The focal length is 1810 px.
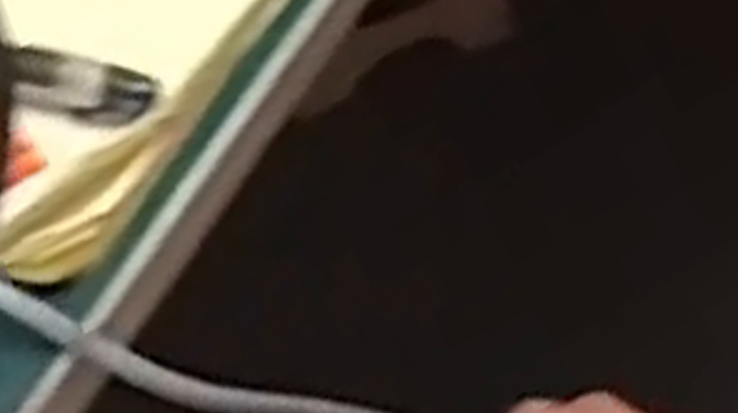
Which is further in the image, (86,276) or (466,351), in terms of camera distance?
(466,351)

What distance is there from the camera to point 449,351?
127.5 cm

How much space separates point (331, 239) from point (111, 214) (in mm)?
935

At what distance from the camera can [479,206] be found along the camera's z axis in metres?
1.267

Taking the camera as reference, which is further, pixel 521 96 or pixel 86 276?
pixel 521 96

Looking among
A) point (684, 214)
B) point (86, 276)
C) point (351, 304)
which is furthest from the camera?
point (351, 304)

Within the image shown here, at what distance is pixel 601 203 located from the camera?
1.204 metres

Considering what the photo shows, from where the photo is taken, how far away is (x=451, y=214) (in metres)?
1.281

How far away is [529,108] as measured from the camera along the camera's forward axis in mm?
1235

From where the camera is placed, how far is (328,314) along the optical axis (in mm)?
1320

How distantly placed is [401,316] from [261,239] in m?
0.132

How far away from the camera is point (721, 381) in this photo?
1160 mm

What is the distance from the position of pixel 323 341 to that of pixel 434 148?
0.163 meters

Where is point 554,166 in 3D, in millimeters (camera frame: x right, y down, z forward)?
(126, -27, 1230)

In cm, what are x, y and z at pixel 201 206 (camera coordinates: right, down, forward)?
(-3.8, 0.0, 40.5)

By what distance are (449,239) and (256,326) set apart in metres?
0.165

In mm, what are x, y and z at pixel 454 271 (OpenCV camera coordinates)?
(60, 46, 1278)

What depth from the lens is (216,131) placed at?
1.350ft

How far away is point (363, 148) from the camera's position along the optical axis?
131.6 cm

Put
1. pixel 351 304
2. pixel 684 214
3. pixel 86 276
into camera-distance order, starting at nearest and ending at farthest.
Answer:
pixel 86 276
pixel 684 214
pixel 351 304

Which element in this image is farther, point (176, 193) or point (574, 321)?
point (574, 321)

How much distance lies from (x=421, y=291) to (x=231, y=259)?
0.158 meters

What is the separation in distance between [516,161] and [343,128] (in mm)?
149
